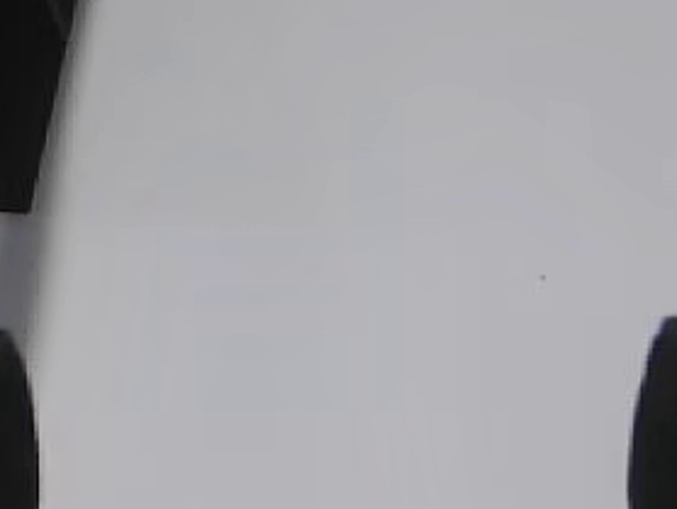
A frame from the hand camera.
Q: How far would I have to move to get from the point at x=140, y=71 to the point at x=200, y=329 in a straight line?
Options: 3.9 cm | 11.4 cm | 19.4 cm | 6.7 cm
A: 11.4 cm
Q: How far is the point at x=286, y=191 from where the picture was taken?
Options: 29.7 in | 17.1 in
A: 17.1 in
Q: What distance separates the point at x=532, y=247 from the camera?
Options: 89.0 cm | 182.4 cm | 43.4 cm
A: 43.4 cm
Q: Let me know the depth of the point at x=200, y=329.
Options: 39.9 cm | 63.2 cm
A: 39.9 cm
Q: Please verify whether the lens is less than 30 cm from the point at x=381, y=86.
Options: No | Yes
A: No
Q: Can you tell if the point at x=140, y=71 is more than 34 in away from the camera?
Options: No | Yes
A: No
